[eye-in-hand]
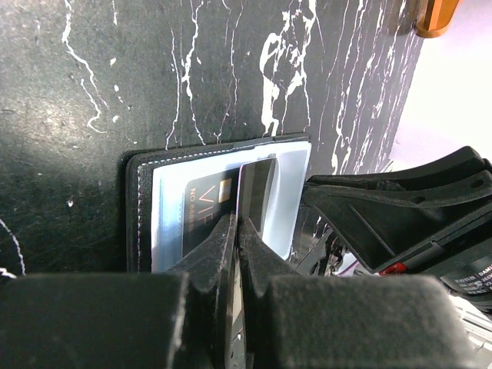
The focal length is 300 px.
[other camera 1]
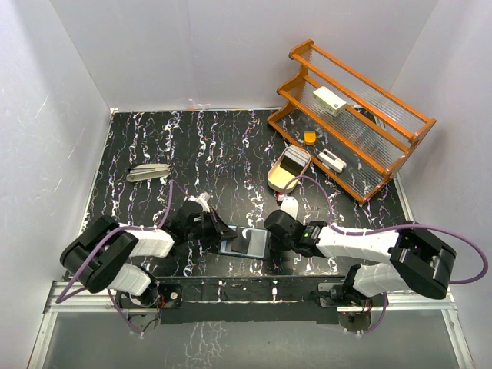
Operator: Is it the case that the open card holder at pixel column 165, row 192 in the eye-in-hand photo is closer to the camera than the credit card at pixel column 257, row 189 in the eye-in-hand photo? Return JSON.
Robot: {"estimate": true}
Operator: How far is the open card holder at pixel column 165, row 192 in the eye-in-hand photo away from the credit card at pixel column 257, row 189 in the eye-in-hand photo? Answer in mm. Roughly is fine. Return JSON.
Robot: {"estimate_mm": 73}
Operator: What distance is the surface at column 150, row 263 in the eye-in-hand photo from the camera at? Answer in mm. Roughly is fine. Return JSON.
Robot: {"estimate_mm": 123}
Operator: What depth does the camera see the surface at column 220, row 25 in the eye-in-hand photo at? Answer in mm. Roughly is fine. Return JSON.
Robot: {"estimate_mm": 119}
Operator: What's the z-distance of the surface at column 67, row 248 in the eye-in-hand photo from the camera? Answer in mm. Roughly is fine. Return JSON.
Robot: {"estimate_mm": 95}
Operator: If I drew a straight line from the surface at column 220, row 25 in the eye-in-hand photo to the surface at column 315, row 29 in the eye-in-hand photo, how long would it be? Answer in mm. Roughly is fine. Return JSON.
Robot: {"estimate_mm": 92}
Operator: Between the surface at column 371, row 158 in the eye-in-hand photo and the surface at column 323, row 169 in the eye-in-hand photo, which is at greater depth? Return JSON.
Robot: {"estimate": "surface at column 371, row 158 in the eye-in-hand photo"}
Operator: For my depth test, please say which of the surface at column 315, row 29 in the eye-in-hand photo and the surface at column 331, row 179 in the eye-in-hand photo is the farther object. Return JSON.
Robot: {"estimate": "surface at column 331, row 179 in the eye-in-hand photo"}
